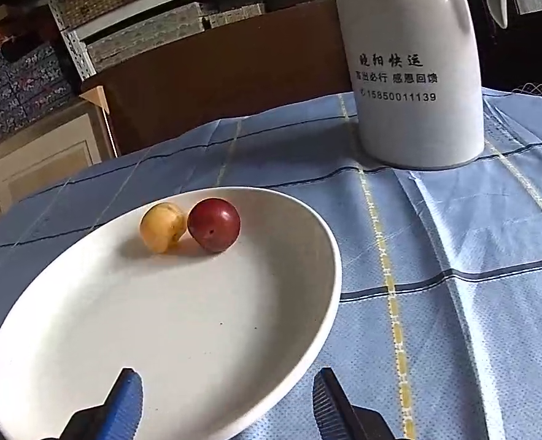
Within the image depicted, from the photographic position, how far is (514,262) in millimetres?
221

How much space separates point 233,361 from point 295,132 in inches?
14.05

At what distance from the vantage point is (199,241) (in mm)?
287

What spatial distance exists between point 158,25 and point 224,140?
0.782 meters

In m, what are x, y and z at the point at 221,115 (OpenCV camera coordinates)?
(-0.147, -0.327, 1.142)

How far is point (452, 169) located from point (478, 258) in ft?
0.444

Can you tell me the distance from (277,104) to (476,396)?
3.487 feet

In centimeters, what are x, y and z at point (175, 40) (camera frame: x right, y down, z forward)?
(-28.3, -58.2, 108.1)

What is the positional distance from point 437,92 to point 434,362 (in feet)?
0.771

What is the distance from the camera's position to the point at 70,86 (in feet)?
3.845

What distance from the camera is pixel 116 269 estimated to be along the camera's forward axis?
311 millimetres

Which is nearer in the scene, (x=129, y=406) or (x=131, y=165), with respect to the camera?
(x=129, y=406)

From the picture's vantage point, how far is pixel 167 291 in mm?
271

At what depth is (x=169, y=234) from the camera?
0.302 m

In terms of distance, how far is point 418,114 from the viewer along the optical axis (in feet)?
1.053

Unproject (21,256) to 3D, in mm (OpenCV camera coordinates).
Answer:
(-324, 38, 417)

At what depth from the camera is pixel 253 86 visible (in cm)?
109.8

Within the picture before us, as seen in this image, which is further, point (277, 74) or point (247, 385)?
point (277, 74)

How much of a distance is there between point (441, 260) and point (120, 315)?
233 millimetres

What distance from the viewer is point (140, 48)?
109.3 centimetres

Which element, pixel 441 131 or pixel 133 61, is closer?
pixel 441 131

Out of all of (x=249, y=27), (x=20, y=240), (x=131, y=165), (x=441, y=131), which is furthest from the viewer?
(x=249, y=27)

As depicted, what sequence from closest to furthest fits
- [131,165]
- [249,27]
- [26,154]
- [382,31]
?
1. [382,31]
2. [131,165]
3. [249,27]
4. [26,154]
